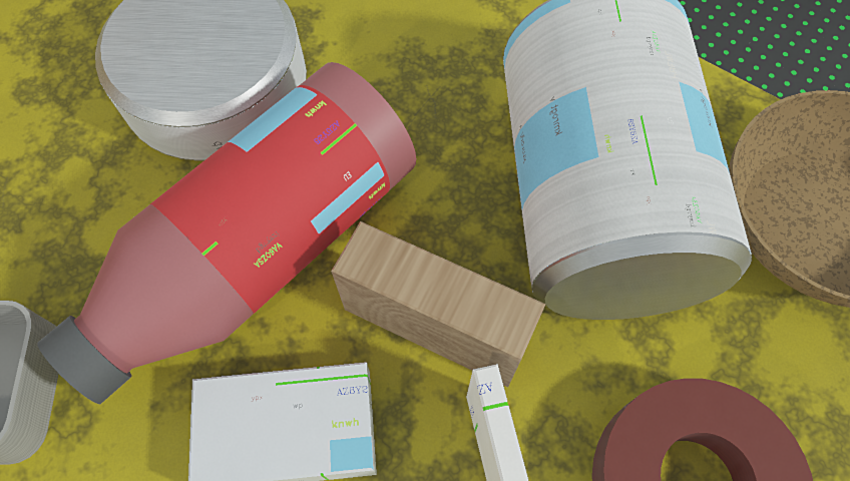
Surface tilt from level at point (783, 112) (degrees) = 75
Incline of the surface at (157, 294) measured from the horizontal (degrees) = 36
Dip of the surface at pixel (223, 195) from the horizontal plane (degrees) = 3
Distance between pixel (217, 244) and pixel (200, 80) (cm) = 8.5
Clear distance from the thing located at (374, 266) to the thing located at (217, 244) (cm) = 1.0
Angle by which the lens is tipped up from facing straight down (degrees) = 24
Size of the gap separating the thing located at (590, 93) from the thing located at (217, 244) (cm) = 3.9
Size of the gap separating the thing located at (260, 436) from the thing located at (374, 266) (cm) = 1.8
